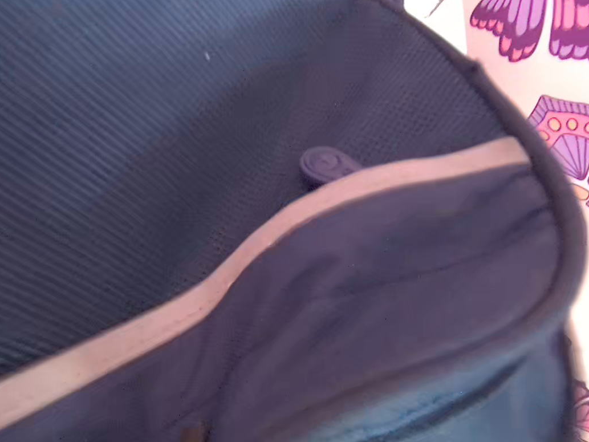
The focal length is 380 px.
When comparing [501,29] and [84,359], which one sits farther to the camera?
[501,29]

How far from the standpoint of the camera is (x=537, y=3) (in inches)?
20.28

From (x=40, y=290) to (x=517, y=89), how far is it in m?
0.603

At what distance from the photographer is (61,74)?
74 millimetres

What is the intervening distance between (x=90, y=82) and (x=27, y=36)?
14 mm

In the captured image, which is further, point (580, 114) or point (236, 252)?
point (580, 114)

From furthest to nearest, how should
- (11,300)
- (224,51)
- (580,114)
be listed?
1. (580,114)
2. (224,51)
3. (11,300)

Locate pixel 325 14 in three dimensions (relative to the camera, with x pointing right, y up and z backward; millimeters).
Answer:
(8, 59, -125)

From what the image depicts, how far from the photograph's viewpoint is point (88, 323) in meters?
0.082

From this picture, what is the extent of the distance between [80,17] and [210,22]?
0.032m

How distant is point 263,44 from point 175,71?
0.094ft

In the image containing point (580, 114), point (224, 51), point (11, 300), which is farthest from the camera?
point (580, 114)

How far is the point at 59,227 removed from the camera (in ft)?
0.250

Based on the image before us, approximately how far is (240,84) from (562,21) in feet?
1.761

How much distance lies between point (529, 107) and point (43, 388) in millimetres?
611

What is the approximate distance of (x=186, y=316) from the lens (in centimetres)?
9.6

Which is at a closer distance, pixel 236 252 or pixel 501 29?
pixel 236 252

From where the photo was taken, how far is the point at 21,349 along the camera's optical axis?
7.3cm

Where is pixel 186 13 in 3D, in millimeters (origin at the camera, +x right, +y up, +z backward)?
(-27, 48, -92)

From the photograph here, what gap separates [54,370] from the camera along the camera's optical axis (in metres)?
0.077

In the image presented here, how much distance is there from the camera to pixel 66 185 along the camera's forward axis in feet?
0.250

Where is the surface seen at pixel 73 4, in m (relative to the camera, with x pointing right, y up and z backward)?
(-0.047, 0.044, -0.075)

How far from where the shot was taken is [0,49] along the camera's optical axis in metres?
0.067
